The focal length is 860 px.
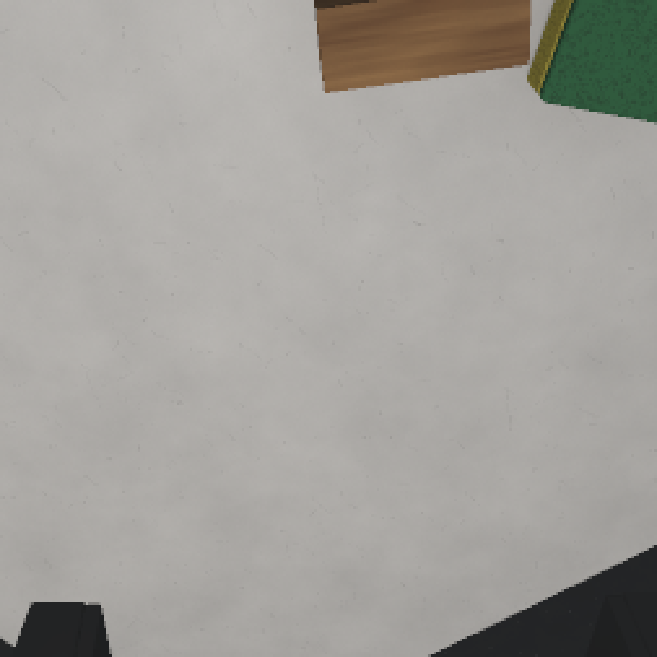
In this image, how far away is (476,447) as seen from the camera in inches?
20.16

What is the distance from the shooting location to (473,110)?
15.93 inches

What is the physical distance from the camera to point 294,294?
17.74 inches

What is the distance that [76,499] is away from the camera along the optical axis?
52.1 centimetres

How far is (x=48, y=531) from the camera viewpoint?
53.4 cm

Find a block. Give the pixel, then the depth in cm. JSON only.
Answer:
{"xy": [424, 24], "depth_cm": 34.4}

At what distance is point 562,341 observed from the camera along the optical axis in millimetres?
475

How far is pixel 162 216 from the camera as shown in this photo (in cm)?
42.3

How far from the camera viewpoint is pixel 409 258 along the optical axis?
1.453 ft

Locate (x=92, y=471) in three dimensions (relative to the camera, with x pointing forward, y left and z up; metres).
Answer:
(0.509, 0.144, -0.087)
